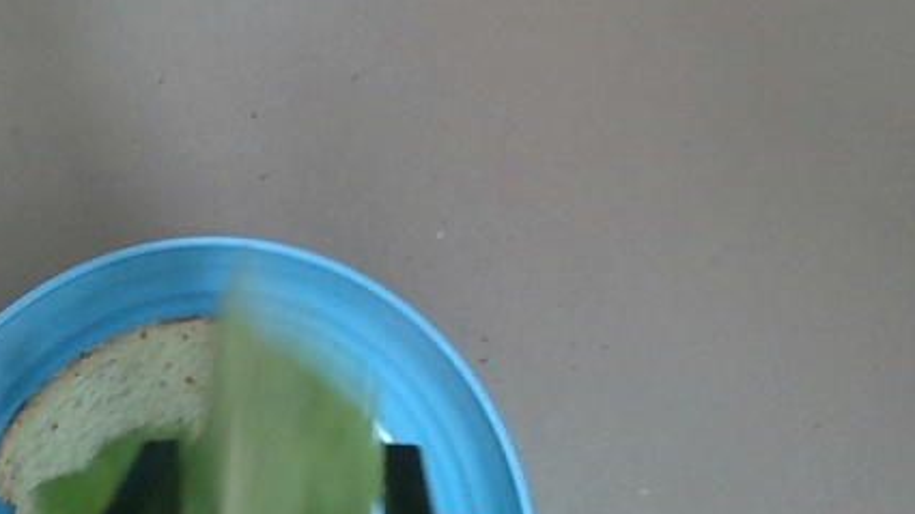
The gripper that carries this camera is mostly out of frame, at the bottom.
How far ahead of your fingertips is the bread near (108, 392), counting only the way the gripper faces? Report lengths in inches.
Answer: Estimated 3.6 inches.
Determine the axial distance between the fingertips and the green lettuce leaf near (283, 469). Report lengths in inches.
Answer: Approx. 0.5 inches.
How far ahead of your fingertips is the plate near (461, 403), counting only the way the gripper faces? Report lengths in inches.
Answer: 3.8 inches along the approach axis.
